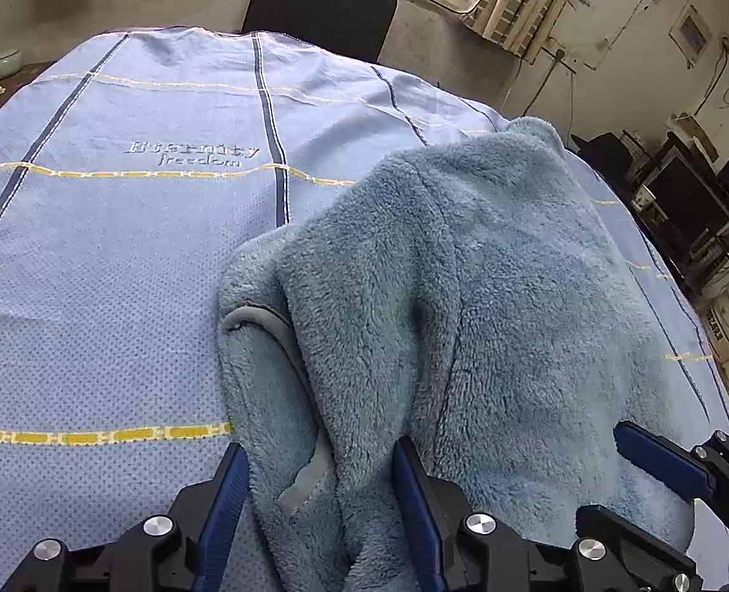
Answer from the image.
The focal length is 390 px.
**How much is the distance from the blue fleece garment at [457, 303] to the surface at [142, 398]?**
10.8 centimeters

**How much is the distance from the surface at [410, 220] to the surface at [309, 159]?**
14.8 centimeters

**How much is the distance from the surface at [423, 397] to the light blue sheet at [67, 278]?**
14.9 centimeters

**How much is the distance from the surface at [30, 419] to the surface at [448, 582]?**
13.7 centimeters

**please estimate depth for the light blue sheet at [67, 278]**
12.9 centimeters

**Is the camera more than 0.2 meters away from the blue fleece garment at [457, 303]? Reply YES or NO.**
NO

